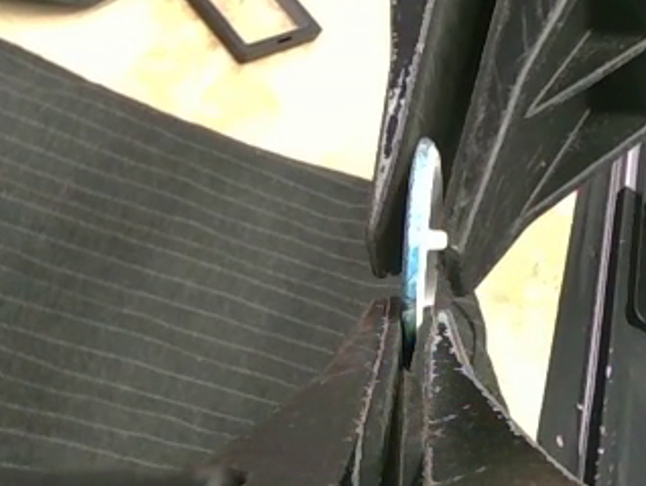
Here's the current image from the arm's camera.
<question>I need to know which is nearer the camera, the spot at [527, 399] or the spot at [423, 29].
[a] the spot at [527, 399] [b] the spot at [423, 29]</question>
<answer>b</answer>
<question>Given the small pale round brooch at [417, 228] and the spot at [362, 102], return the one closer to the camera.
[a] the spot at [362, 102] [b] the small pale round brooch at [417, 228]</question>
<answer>b</answer>
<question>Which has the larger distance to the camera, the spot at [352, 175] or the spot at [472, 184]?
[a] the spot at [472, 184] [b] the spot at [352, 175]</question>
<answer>b</answer>
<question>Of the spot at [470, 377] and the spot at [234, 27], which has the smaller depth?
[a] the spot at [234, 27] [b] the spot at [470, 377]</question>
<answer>b</answer>
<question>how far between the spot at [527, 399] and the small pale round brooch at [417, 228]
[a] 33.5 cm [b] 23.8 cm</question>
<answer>a</answer>
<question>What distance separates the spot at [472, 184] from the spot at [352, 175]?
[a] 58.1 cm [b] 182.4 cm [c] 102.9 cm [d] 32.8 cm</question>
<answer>d</answer>
